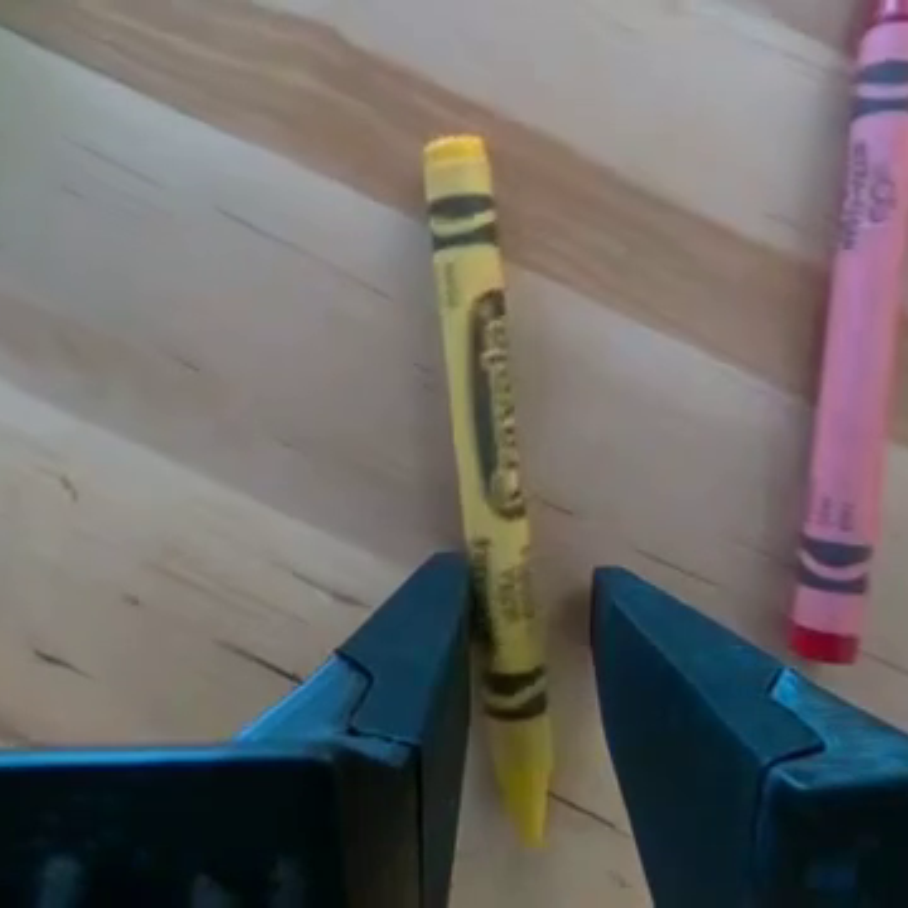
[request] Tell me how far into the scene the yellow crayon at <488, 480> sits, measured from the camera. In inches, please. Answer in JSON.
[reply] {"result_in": 4.2}
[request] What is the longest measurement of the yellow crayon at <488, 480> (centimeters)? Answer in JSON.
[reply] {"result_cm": 9.5}
